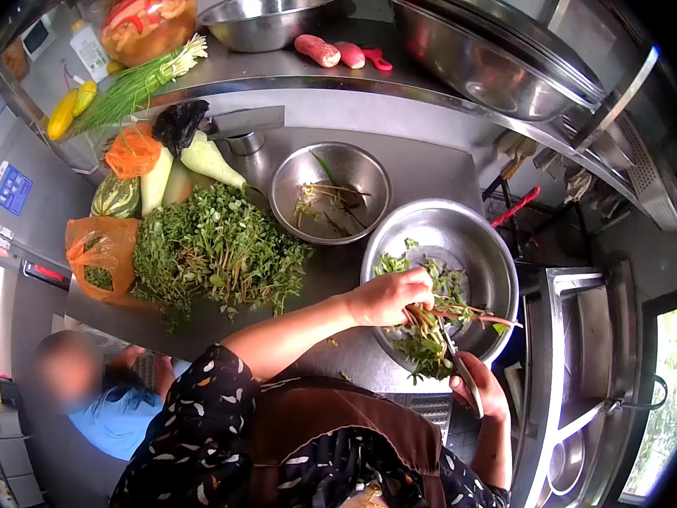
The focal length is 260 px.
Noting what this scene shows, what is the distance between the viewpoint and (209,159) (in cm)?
62.9

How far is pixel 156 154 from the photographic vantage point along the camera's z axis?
23.65 inches

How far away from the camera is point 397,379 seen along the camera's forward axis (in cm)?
54.9

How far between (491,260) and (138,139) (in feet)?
3.519

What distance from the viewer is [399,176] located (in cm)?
74.2

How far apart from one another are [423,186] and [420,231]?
181 mm

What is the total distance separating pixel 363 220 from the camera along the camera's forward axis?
0.666m

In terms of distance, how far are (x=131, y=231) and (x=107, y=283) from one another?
15.2cm

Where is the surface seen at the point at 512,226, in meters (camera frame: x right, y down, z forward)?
(0.593, -0.101, 0.734)

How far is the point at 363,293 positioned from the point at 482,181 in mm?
844

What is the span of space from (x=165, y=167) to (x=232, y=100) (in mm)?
300

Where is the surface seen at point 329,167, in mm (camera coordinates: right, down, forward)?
(-21, -228, 660)

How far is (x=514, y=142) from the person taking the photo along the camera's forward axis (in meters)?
0.589

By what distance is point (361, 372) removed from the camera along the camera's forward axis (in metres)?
0.551

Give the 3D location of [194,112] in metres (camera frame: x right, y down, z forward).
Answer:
(-0.395, -0.409, 0.569)

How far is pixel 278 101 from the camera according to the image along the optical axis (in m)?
0.669

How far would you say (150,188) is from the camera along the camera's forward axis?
1.963ft
